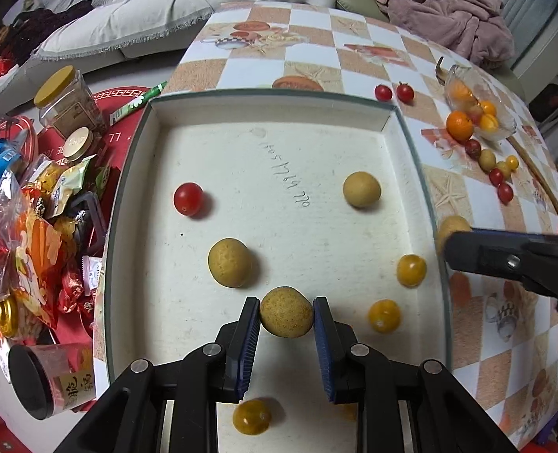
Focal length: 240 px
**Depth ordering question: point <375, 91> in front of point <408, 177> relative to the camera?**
No

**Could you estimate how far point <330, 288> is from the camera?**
Around 15.1 cm

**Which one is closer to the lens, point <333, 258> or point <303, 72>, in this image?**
Point <333, 258>

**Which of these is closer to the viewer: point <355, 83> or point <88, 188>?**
Point <355, 83>

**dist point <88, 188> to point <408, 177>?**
Around 41.6 cm

